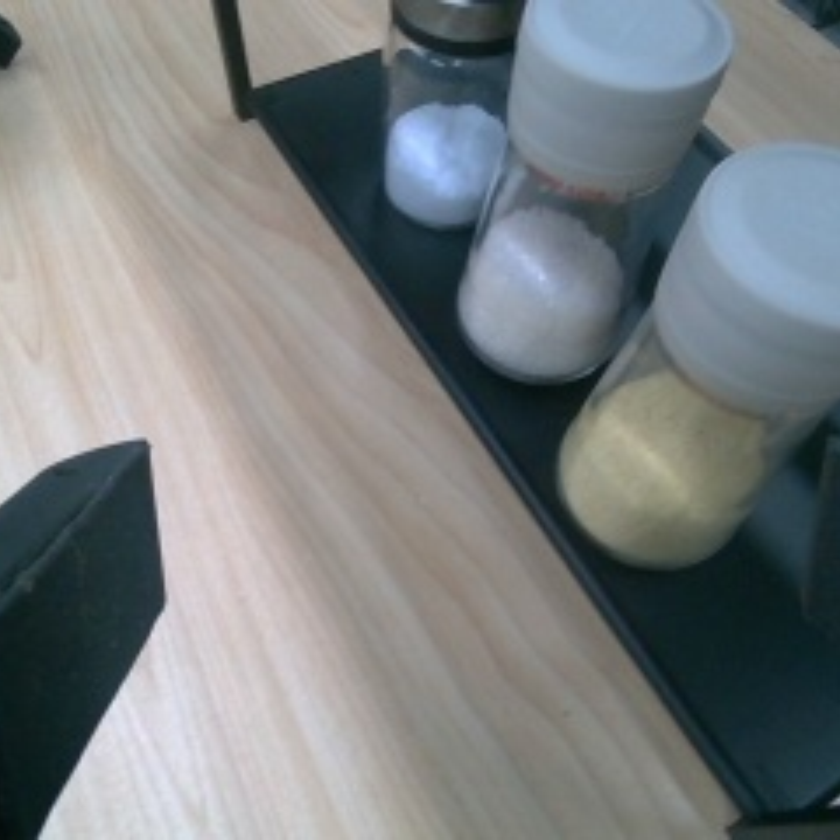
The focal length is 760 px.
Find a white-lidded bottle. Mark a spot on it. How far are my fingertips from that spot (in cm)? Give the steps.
Where the fingertips would meet: pixel (468, 465), depth ≈ 11.2 cm
White-lidded bottle: pixel (810, 274), depth ≈ 16.1 cm
Forward = object depth − fingertip depth = 16.1 − 11.2 = 4.9 cm
Right of the fingertips ≈ 7.6 cm
Down from the fingertips ≈ -3.7 cm
Straight-line distance = √(forward² + right² + down²) = √(4.9² + 7.6² + (-3.7)²) = 9.8 cm
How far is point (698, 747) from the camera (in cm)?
23.8
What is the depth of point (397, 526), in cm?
27.7
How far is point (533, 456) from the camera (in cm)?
28.2
